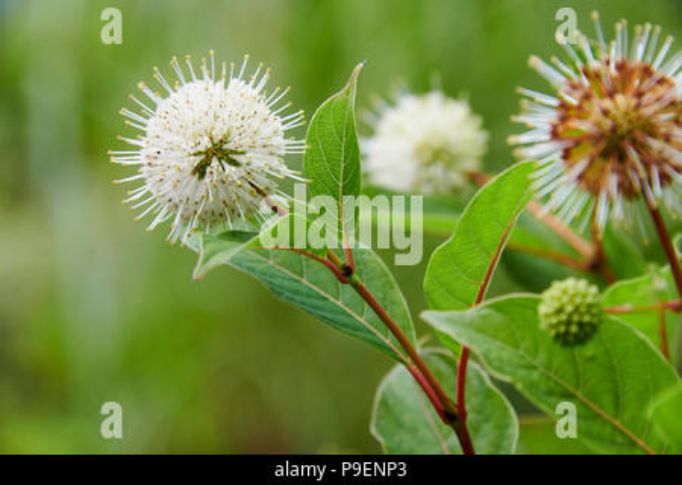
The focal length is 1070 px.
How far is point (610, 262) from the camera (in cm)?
25.7
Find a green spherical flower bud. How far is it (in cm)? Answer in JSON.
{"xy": [570, 311], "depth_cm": 17.2}
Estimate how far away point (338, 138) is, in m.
0.18
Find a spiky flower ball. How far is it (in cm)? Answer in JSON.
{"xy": [208, 147], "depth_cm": 18.9}
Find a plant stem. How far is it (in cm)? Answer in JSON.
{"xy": [394, 329], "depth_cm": 18.1}
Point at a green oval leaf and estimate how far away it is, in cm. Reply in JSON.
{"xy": [317, 285], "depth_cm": 19.5}
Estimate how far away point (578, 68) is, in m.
0.19
